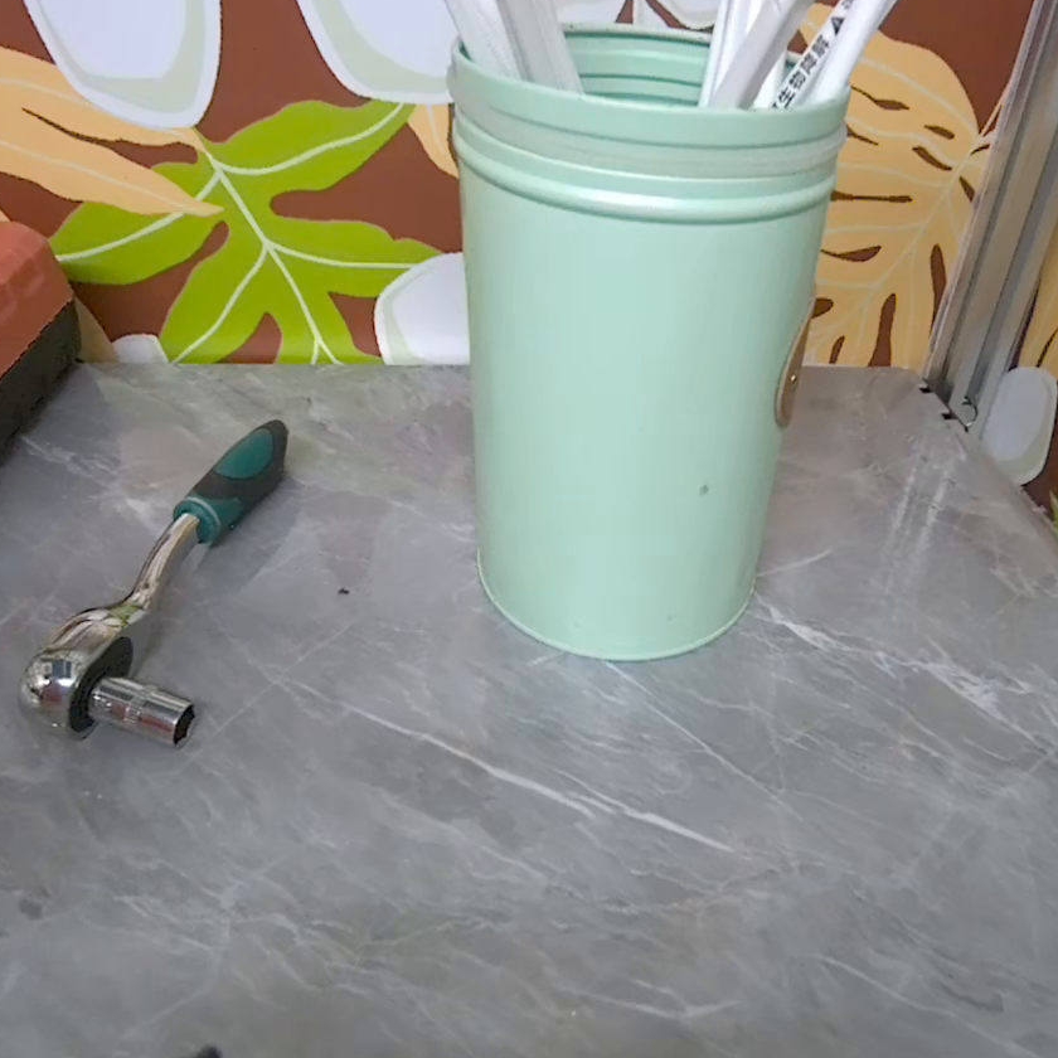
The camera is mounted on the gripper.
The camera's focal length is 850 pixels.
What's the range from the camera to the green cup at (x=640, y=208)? 20.0 cm
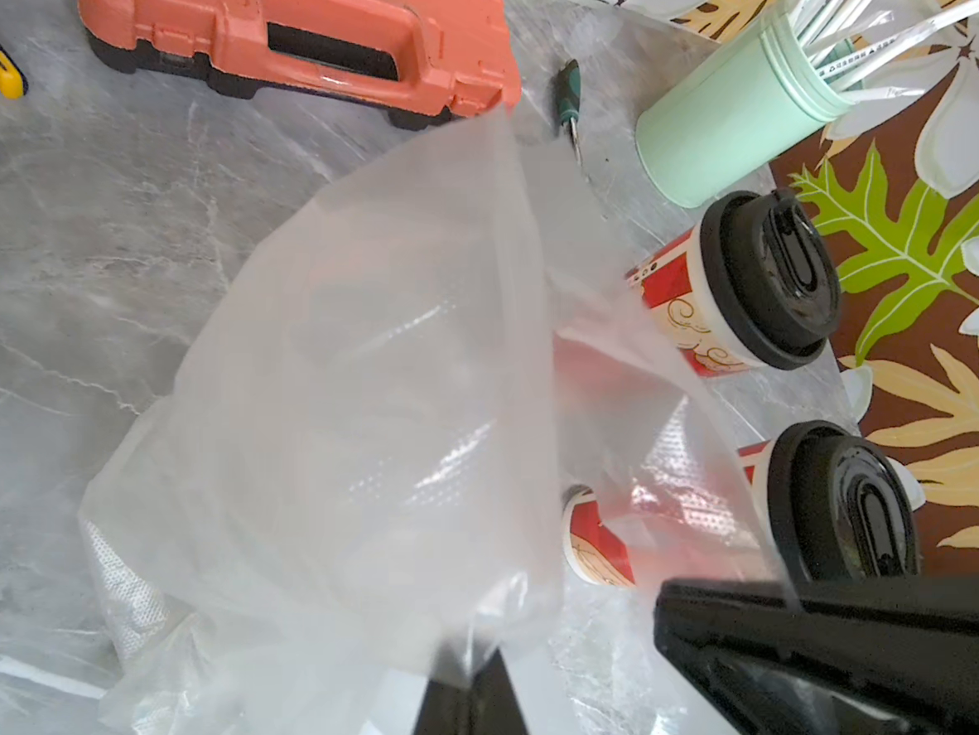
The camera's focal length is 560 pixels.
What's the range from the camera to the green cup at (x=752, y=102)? 45.7 cm
